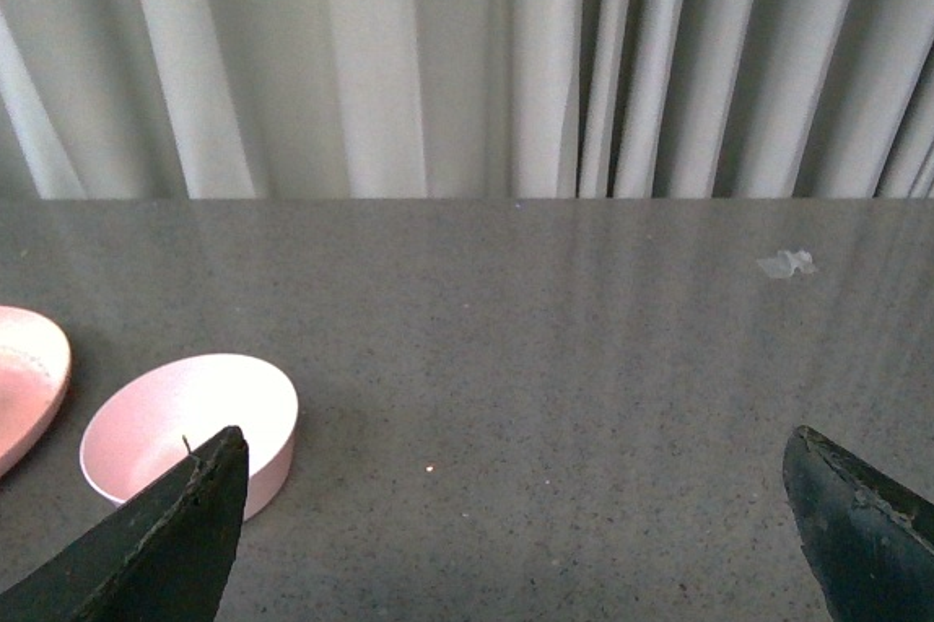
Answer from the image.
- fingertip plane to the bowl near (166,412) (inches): 9.7
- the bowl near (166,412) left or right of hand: left
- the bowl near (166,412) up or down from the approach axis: down
